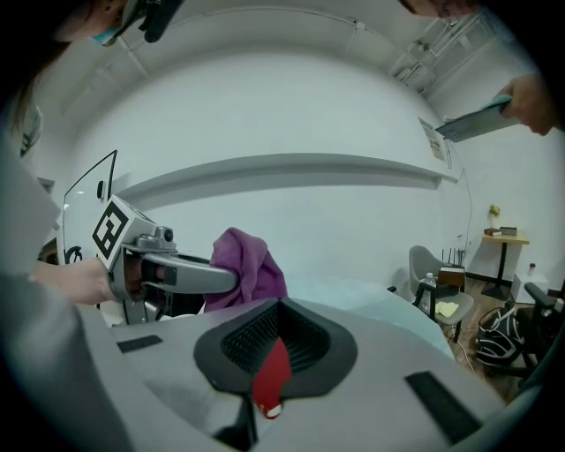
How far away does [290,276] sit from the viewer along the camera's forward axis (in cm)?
79.2

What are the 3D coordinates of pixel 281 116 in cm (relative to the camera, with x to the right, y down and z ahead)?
(-0.8, -69.6, 68.9)

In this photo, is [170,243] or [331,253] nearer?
[170,243]

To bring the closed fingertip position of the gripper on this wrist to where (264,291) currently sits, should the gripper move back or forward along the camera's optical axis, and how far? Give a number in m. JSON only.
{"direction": "forward", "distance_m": 0.046}

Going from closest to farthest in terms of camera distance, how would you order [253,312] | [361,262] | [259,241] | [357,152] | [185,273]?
[253,312] → [185,273] → [259,241] → [357,152] → [361,262]

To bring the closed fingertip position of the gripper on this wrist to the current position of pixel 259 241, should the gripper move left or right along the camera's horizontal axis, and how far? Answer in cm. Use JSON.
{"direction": "left", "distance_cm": 2.1}

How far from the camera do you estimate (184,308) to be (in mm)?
145

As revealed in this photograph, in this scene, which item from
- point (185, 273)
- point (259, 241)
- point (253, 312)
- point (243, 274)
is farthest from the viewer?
point (259, 241)

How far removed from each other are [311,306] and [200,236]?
894mm

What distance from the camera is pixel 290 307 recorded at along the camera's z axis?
0.300 feet

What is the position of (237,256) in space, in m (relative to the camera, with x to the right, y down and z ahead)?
(-0.050, 0.031, 0.142)

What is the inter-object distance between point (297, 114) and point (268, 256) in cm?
94.3

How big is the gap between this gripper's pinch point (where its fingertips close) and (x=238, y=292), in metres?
0.053

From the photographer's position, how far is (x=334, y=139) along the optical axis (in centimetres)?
72.1

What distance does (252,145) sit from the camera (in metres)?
0.667

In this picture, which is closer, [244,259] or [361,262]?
[244,259]

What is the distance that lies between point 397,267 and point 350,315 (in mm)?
1347

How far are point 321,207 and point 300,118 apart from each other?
601mm

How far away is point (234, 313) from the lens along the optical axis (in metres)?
0.076

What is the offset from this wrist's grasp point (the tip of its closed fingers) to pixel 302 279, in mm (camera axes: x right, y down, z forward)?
(120, 234, 618)

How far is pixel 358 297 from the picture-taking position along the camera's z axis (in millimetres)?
443

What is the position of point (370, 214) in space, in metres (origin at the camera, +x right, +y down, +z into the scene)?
(0.672, -0.105, 0.911)

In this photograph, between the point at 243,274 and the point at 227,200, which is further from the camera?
the point at 227,200

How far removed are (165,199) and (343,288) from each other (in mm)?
1229

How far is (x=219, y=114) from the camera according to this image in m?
0.650

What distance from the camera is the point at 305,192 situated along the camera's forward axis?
2.806 ft

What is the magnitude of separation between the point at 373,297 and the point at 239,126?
1087 mm
